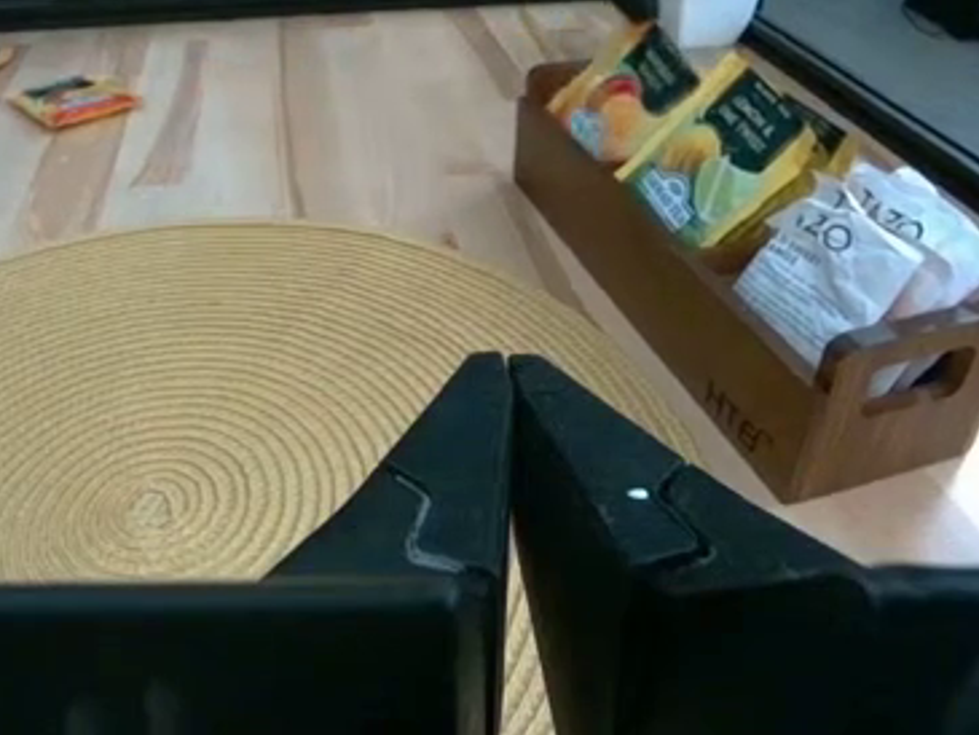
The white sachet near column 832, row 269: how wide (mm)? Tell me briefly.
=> It measures about 44 mm.
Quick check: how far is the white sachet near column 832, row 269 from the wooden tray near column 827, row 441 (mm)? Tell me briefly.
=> 57 mm or so.
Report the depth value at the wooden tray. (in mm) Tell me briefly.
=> Maybe 282 mm.
